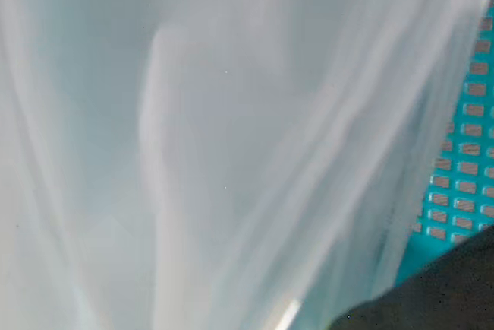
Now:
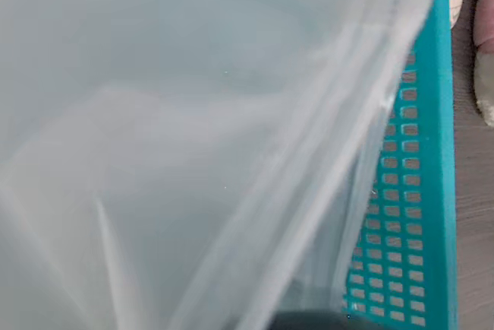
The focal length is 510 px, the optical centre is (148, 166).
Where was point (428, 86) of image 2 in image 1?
out of view
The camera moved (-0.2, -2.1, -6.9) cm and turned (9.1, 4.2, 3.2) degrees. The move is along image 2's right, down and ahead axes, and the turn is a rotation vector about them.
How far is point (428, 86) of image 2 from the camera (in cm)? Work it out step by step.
Same point in image 1: out of view, so can't triangulate
Estimated depth ~ 31.1 cm
